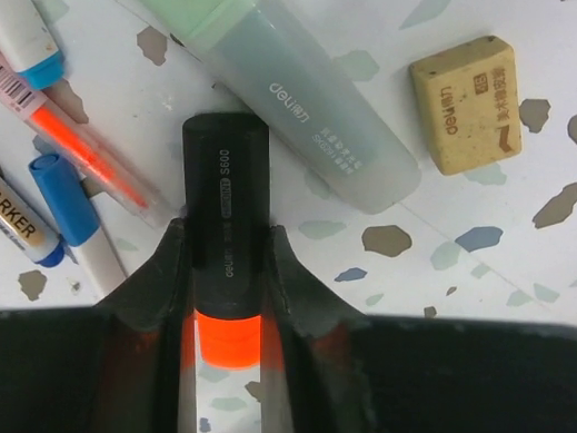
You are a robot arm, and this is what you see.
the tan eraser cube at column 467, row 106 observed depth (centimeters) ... 11.2
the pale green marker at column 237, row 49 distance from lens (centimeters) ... 10.2
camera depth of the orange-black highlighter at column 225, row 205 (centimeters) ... 12.7
